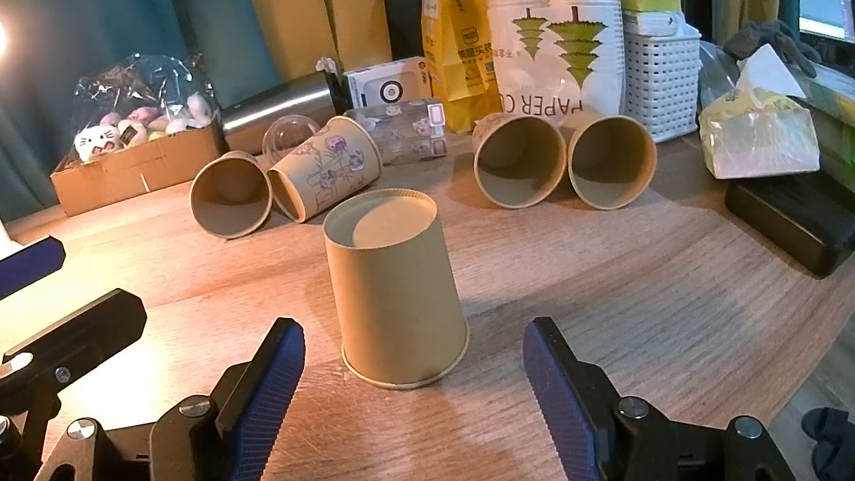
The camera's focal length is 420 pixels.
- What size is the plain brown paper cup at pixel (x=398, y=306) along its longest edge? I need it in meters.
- 0.10 m
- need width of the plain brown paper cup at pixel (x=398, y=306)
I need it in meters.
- 0.05 m
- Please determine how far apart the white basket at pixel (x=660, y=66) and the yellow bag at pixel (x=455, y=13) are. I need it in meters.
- 0.24 m
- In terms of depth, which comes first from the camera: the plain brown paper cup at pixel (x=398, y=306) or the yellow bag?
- the plain brown paper cup
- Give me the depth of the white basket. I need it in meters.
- 0.34 m
